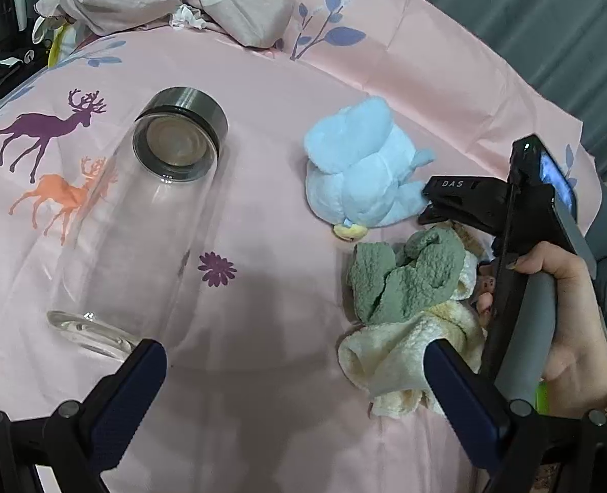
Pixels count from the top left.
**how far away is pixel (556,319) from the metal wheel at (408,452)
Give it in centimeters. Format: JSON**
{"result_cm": null}

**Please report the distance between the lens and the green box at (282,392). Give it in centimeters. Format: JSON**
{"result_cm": null}

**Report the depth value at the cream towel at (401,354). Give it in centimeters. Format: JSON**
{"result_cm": 15.8}

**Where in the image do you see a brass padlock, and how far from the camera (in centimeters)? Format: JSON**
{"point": null, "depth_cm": null}

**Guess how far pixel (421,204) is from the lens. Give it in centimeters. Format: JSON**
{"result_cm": 26.0}

